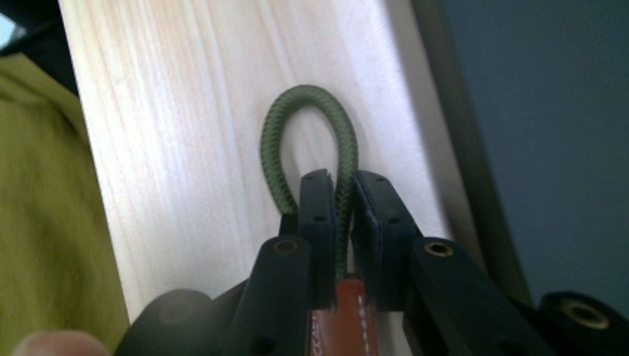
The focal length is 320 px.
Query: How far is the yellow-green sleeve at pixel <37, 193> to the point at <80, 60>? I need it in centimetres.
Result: 8.5 centimetres
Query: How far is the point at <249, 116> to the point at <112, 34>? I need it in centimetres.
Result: 6.8 centimetres
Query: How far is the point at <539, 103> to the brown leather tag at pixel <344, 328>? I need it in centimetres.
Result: 9.3 centimetres
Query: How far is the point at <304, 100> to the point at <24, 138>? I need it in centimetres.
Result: 16.7 centimetres
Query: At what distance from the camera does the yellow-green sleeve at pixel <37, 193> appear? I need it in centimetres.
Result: 16.9 centimetres
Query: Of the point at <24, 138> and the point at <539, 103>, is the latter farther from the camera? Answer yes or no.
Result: no
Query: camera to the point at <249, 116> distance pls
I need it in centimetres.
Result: 11.8 centimetres
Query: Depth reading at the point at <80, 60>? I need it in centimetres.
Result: 13.0 centimetres
